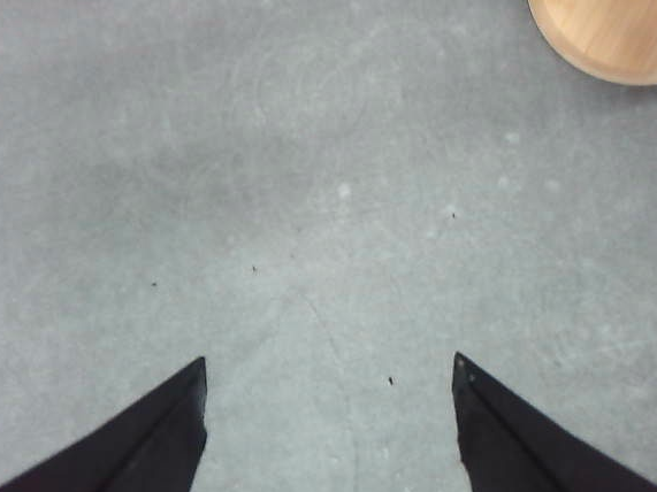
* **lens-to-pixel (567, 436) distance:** 3.6 inches.
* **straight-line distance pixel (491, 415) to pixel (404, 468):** 11.3 inches.
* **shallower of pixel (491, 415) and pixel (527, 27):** Pixel (491, 415).
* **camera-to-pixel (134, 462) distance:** 3.3 inches.
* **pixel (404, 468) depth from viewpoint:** 14.1 inches.
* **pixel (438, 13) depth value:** 15.3 inches.
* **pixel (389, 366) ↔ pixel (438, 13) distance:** 10.3 inches.
